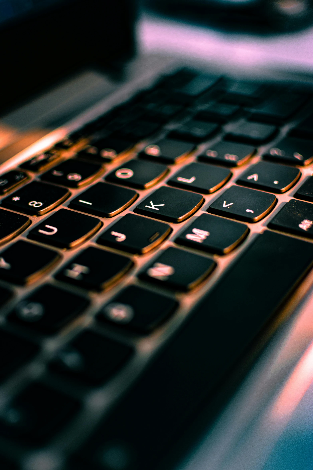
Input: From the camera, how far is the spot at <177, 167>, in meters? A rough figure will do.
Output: Roughly 0.19 m
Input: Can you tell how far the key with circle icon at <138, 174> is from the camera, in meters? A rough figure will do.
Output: Roughly 0.18 m
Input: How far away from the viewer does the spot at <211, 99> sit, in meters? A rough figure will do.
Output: Roughly 0.22 m
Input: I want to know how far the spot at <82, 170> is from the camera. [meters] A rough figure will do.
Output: Roughly 0.19 m
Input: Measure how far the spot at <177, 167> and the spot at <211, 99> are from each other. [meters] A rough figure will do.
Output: Roughly 0.05 m
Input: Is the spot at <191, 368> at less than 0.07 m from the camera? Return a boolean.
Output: False
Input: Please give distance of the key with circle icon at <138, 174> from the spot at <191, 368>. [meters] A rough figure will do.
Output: Roughly 0.07 m
